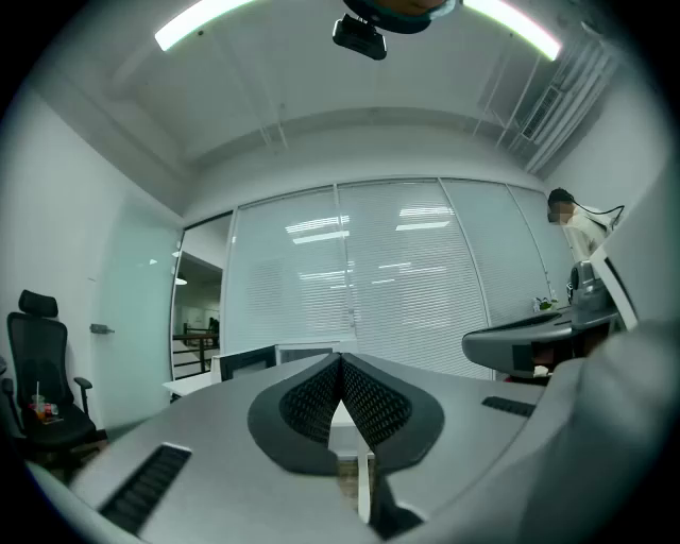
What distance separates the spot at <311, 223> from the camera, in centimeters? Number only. 141.3
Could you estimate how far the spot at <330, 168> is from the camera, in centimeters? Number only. 157.3
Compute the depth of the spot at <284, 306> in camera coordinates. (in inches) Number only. 48.1
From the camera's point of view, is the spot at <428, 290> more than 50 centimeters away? Yes
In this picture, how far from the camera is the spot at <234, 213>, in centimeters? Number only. 155.0
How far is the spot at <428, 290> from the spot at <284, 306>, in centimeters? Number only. 112.8
